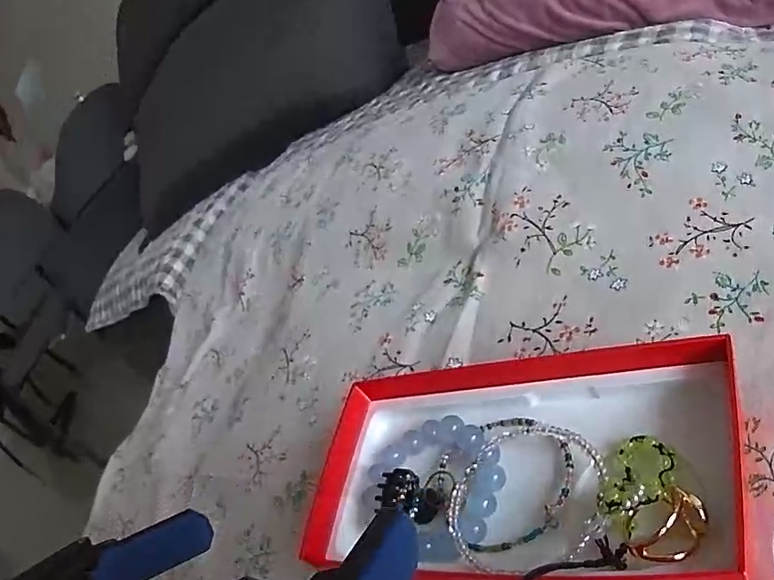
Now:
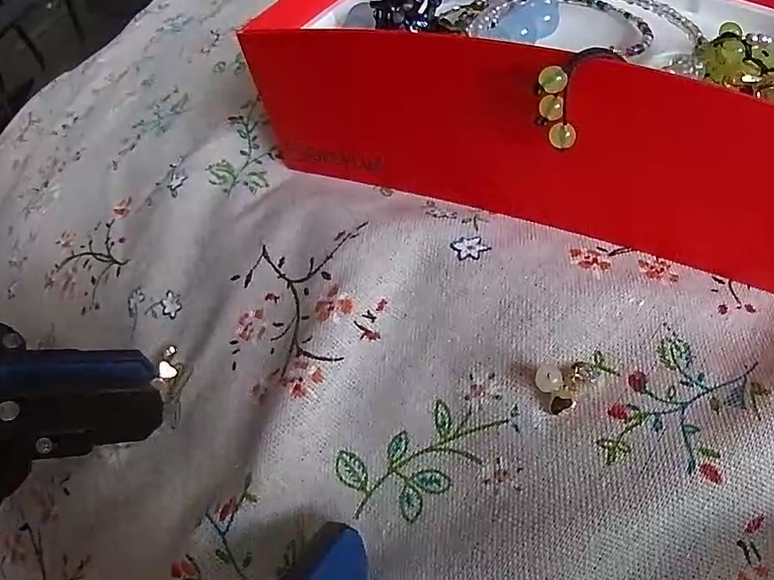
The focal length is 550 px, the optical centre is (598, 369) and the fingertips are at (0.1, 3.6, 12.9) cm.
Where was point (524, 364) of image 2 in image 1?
out of view
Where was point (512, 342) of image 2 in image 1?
out of view
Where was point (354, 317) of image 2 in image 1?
out of view
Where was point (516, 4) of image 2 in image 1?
[472, 471]
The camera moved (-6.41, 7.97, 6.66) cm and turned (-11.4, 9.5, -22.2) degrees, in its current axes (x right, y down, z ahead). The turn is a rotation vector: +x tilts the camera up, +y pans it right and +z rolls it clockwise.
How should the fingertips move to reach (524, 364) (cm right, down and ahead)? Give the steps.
Match in image 1: out of view, so can't triangulate
Estimated depth ≈ 12.4 cm
Right of the camera = (x - centre x) · depth / focal length = (524 - 598) · 12.4 / 550 = -1.7 cm
Down from the camera = (y - centre y) · depth / focal length = (364 - 369) · 12.4 / 550 = -0.1 cm
From the fingertips = (right, down, depth) - fingertips = (-1.7, -0.1, 12.4) - (0.1, 3.6, 12.9) = (-1.8, -3.7, -0.5) cm
Is that point where the fingertips would close? no
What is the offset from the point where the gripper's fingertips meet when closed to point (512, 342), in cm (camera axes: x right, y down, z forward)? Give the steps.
Match in image 1: out of view, so can't triangulate
Estimated depth ≈ 12.7 cm
Right of the camera = (x - centre x) · depth / focal length = (512 - 598) · 12.7 / 550 = -2.0 cm
Down from the camera = (y - centre y) · depth / focal length = (342 - 369) · 12.7 / 550 = -0.6 cm
From the fingertips = (right, down, depth) - fingertips = (-2.0, -0.6, 12.7) - (0.1, 3.6, 12.9) = (-2.1, -4.2, -0.2) cm
Is that point where the fingertips would close? no
